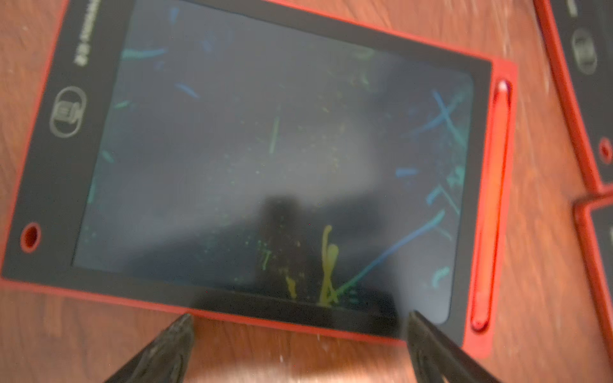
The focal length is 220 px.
How much should the hand move up or down, in its own frame, to line up with the skewed tablet located at (266, 149)? In centimetres, please.
up by 6.1

How much lateral travel brings the tool tip in line with the skewed tablet located at (266, 149)? In centimetres, please.
left by 1.7

Along the approach vector, what's the offset from the TCP to the skewed tablet located at (266, 149)? In centimetres, please. Number only.
3.8

